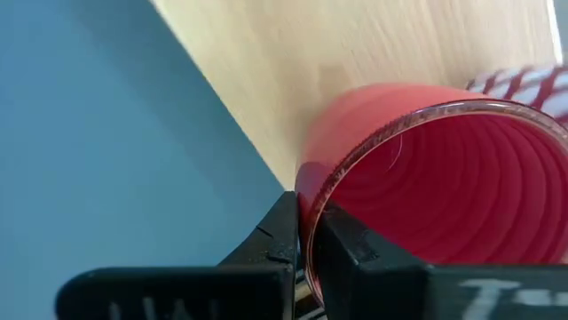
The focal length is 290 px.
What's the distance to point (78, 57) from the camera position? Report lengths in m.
0.19m

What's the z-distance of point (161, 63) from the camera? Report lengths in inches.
8in

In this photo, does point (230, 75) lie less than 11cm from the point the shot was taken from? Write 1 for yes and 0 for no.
0

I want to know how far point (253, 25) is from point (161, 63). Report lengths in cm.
8cm

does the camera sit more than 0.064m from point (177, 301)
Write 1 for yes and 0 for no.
0

